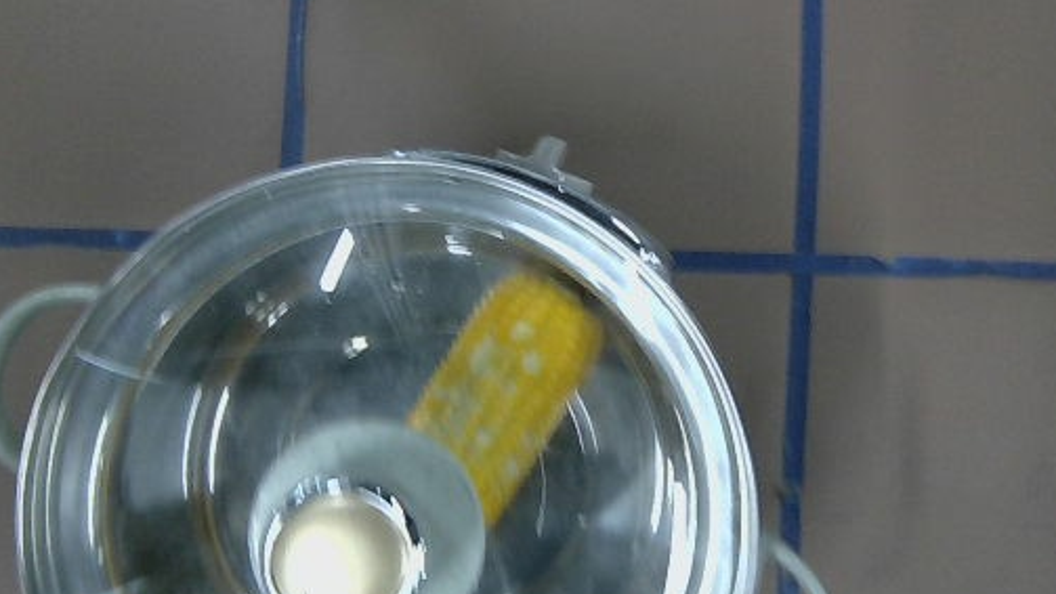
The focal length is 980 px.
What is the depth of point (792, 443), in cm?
45.6
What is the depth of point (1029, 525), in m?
0.452
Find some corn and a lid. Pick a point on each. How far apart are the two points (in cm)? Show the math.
Corn: pixel (492, 401), depth ~ 36.1 cm
Lid: pixel (385, 391), depth ~ 42.0 cm
Difference across the image ~ 5.2 cm
Depth difference = 42.0 - 36.1 = 5.9 cm
Distance = sqrt(difference across the image**2 + depth difference**2) = sqrt(5.2**2 + 5.9**2) = 7.9 cm
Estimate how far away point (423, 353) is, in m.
0.420
